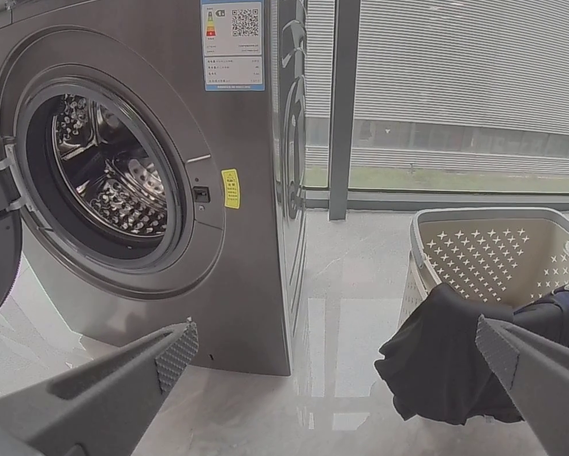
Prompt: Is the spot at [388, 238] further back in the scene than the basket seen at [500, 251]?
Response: yes

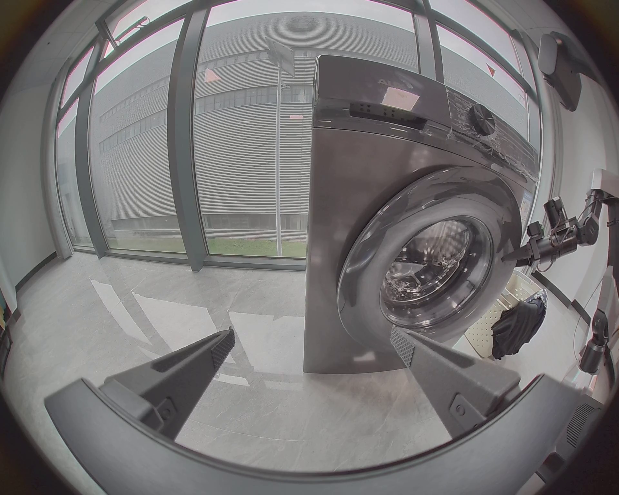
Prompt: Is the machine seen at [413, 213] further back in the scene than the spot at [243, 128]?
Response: no

